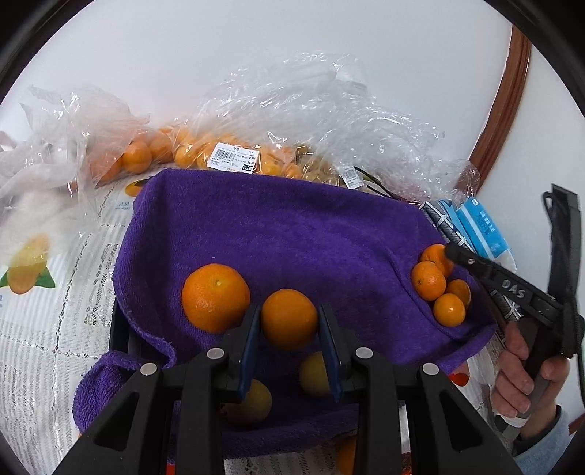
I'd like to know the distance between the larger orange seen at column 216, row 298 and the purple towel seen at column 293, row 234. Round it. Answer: 11 centimeters.
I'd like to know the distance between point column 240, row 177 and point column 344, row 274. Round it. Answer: 13 centimeters.
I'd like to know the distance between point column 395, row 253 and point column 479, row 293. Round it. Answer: 12 centimeters.
